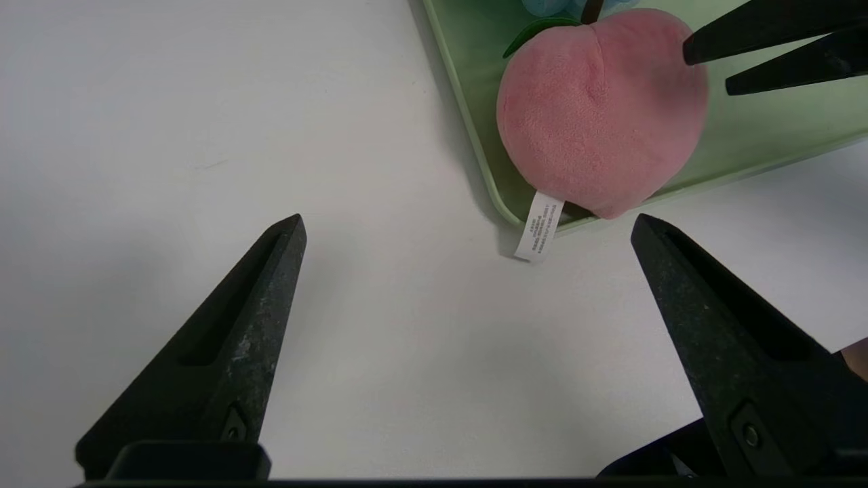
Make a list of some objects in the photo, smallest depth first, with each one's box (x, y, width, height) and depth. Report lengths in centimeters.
pink plush peach: [497, 9, 211, 209]; 21.3 cm
green plastic tray: [424, 0, 444, 230]; 32.5 cm

